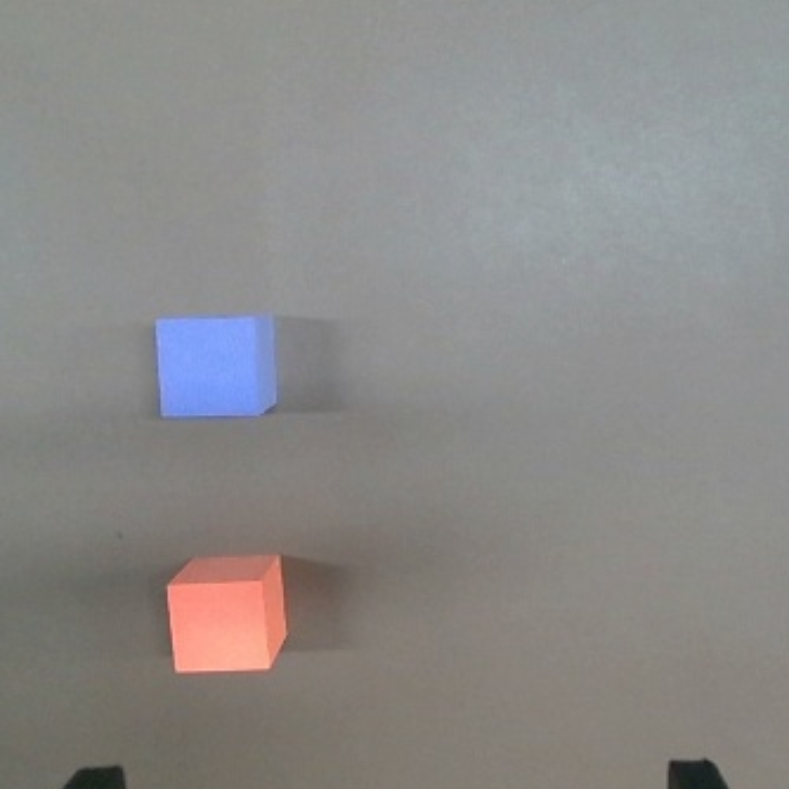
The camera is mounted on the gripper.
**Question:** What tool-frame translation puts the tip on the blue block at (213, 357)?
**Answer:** 0.135 meters to the left, 0.067 meters up and 0.403 meters forward.

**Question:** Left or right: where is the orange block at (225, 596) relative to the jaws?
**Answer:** Left.

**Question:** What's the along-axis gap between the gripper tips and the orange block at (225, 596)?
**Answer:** 0.413 meters.

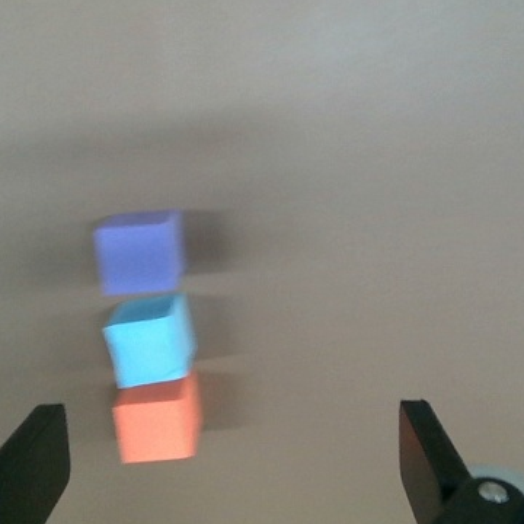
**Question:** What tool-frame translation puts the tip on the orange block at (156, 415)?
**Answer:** 0.092 meters to the left, 0.174 meters down and 0.337 meters forward.

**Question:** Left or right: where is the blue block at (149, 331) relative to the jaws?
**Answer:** Left.

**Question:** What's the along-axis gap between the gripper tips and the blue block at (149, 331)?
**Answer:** 0.329 meters.

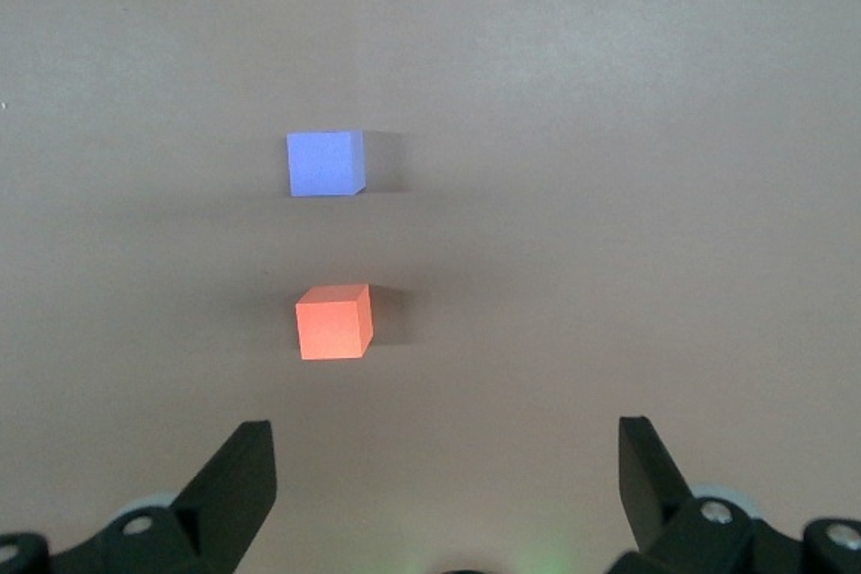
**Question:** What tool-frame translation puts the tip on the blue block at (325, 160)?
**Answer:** 0.137 meters to the left, 0.066 meters up and 0.401 meters forward.

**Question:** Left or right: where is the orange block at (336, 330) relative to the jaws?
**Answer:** Left.

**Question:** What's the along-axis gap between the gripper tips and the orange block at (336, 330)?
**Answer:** 0.412 meters.

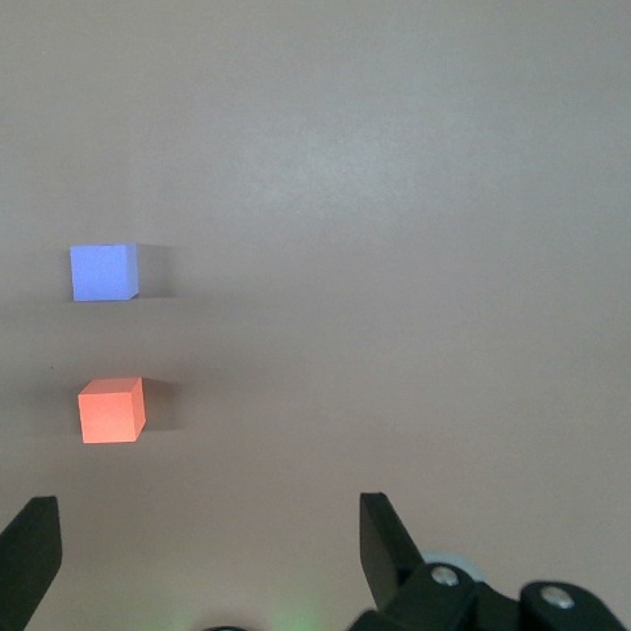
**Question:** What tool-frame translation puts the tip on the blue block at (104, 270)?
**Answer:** 0.137 meters to the left, 0.066 meters up and 0.401 meters forward.

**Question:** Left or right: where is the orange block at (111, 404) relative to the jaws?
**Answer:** Left.

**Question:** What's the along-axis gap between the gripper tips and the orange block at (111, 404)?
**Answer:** 0.411 meters.

